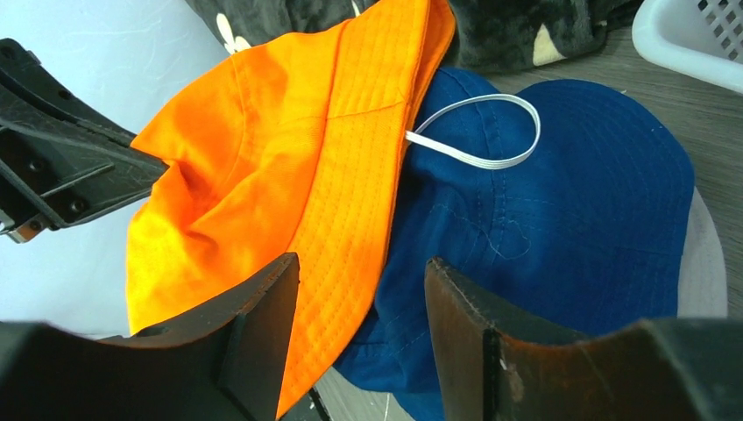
A crop window is centered on the blue hat seen at (491, 225). To re-center it on the orange hat seen at (277, 140), which way should it slide, left or right? Answer: left
If a scanner moves across this frame left to right, which of the blue hat seen at (491, 225) or the orange hat seen at (277, 140) gets scanned earlier? Answer: the orange hat
If the image is revealed gradually from the bottom up, which of the blue hat seen at (491, 225) or the orange hat seen at (277, 140) appears first? Answer: the blue hat
